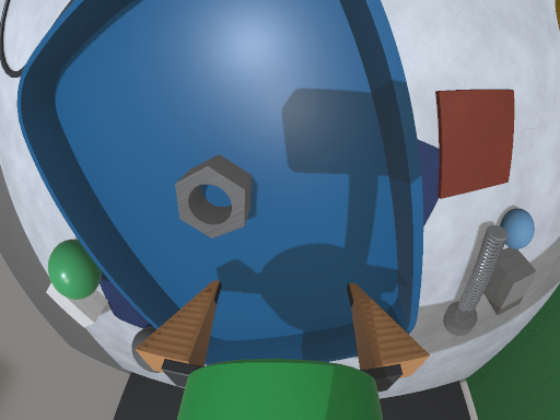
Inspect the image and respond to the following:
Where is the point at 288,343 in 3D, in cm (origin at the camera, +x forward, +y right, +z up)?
(21.1, 0.8, -13.2)

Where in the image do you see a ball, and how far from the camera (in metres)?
[73, 270], 0.142 metres

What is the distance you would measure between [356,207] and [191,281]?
0.468 feet

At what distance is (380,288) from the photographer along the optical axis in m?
0.18

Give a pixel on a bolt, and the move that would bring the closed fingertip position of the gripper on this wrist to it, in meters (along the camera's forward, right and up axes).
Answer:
(476, 284), offset (0.014, 0.166, -0.019)

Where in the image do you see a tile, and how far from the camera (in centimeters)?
[474, 139], 11.3 centimeters

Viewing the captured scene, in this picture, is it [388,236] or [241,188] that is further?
[388,236]

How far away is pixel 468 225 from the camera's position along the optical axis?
14.9 centimetres

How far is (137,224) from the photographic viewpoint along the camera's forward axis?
0.525 feet

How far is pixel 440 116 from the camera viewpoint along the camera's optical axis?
4.33 inches

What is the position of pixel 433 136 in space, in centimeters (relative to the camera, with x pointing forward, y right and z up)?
(12.0, 9.3, 4.5)

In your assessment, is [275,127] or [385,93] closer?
[385,93]

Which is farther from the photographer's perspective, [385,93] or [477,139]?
[477,139]

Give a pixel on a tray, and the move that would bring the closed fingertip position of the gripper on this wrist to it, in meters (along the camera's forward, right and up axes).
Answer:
(258,112), offset (-0.018, -0.014, 0.096)

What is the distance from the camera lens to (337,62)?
0.10m

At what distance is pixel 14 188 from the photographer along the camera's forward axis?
0.510ft

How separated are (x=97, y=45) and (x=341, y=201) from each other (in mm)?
187

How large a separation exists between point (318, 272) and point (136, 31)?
0.20 metres

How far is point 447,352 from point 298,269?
0.32 metres

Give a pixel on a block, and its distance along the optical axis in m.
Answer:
(509, 280), 0.134 m

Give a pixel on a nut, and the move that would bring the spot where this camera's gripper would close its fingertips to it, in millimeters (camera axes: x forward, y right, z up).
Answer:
(209, 212), offset (3, -45, 43)

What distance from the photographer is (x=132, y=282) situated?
0.16 m

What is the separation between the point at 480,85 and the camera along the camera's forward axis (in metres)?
0.10
